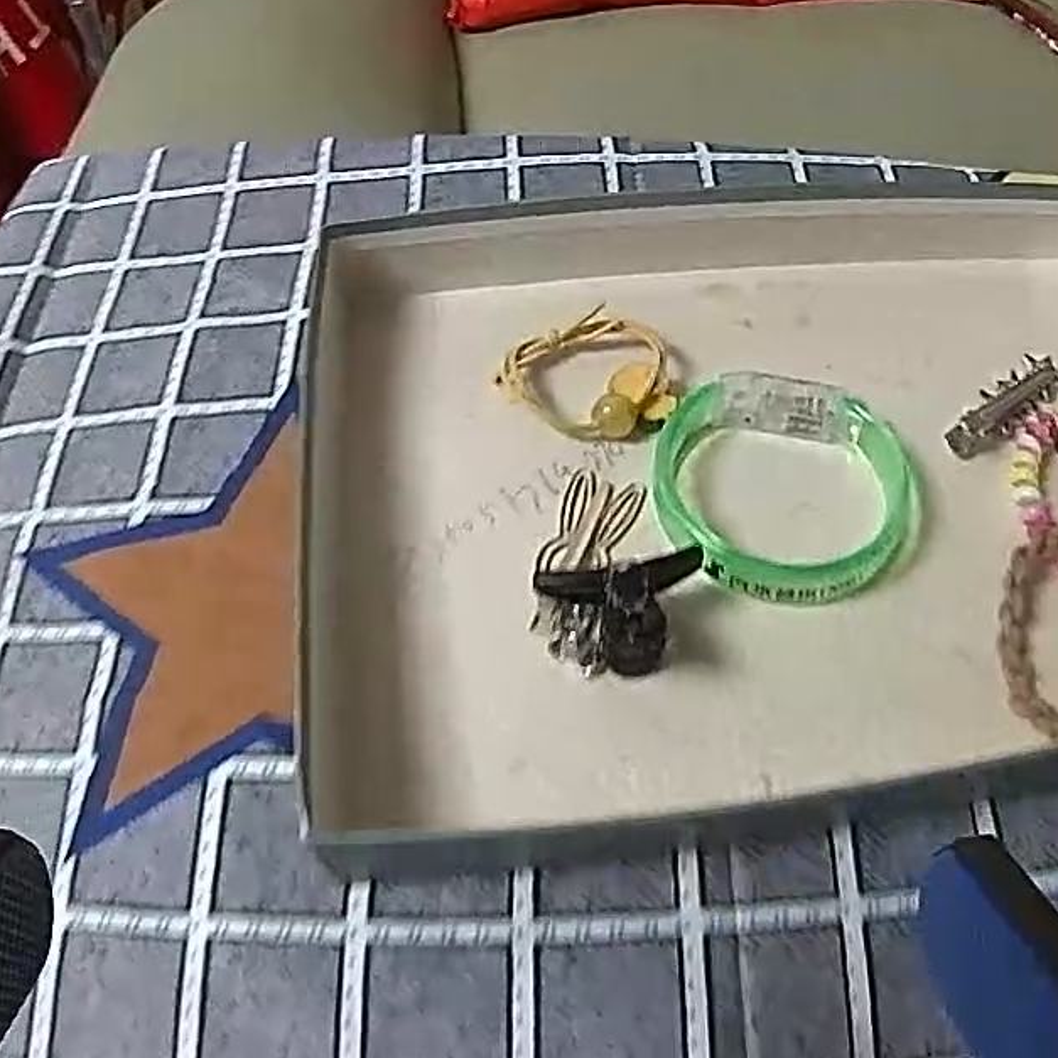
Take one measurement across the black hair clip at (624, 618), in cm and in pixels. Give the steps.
Real size ≈ 2.9 cm
Edge pixels: (617, 565), (632, 677)
Size in pixels = sqrt((632 - 617)^2 + (677 - 565)^2) = 113 px
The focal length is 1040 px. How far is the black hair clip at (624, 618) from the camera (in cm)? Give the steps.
Depth = focal length * real size / size in pixels = 1040 * 2.9 / 113 = 26.7 cm
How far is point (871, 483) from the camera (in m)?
0.294
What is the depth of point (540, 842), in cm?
21.9
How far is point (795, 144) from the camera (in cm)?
55.9
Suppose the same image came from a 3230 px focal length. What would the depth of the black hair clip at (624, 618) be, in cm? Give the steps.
Depth = focal length * real size / size in pixels = 3230 * 2.9 / 113 = 82.9 cm
